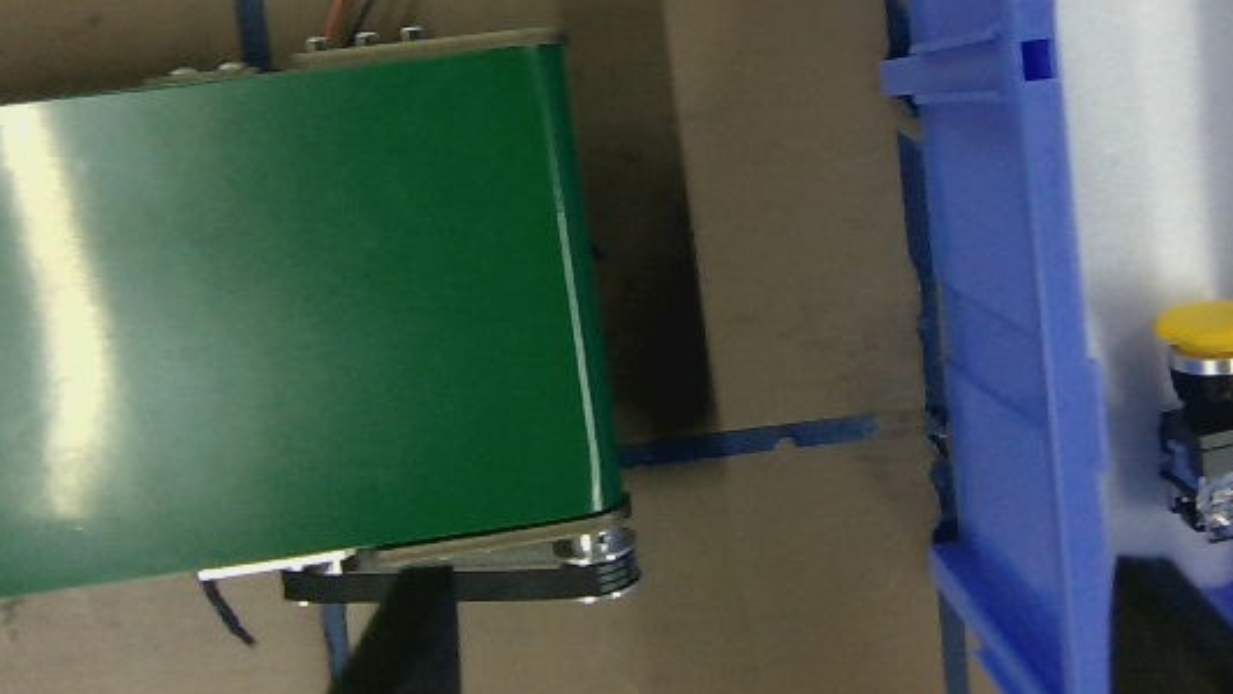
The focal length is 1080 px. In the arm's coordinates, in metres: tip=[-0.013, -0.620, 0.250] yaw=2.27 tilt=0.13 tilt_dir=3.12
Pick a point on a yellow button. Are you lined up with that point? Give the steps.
Yellow button: at (1220, 327)
Spot straight below the gripper: (675, 344)
Gap right in the image ≈ 0.183 m
Gap up in the image ≈ 0.008 m
Image right, in the arm's axes = (cos(yaw), sin(yaw)) = (cos(2.27), sin(2.27)) = (-0.644, 0.765)
Image up, in the arm's axes = (-sin(yaw), cos(yaw)) = (-0.765, -0.644)
Move = gap right × image right + gap up × image up = 0.183 × (-0.644, 0.765) + 0.008 × (-0.765, -0.644) = (-0.124, 0.135) m
Target = tip + move = (-0.013, -0.620) + (-0.124, 0.135) = (-0.137, -0.485) m
Distance to move = √((-0.124)² + 0.135²) = 0.183 m
Lined up (within 0.02 m)? 0.183 ≥ 0.02, so no
